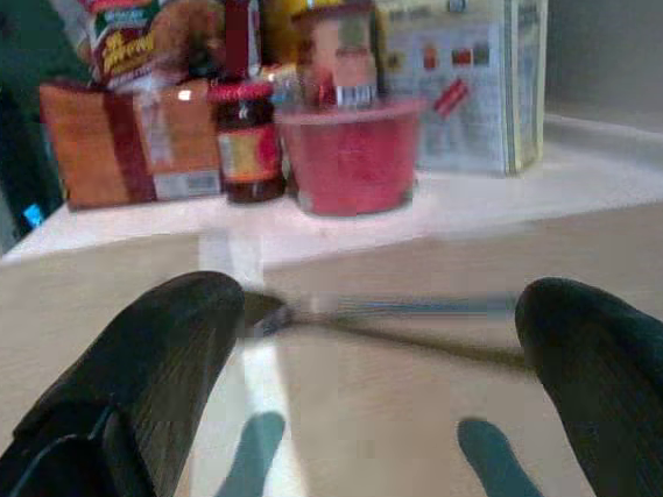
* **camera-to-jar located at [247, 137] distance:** 0.422 m
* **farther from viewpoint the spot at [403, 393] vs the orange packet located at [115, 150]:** The orange packet located at [115, 150]
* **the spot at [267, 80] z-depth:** 0.447 m
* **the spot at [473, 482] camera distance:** 0.145 m
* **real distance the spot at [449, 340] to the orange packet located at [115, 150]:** 0.380 m
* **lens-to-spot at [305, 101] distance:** 0.417 m
